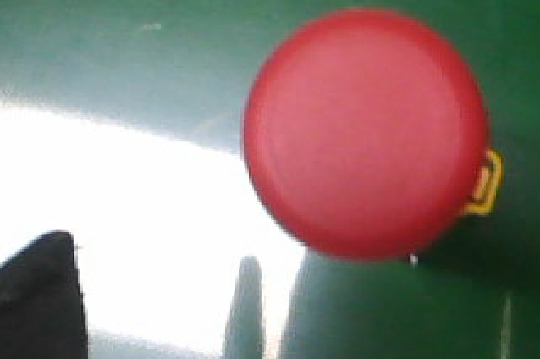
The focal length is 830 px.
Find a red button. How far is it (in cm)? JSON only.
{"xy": [366, 121], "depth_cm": 10.6}
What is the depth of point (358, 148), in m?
0.106
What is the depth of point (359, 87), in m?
0.107
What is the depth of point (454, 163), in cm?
10.4
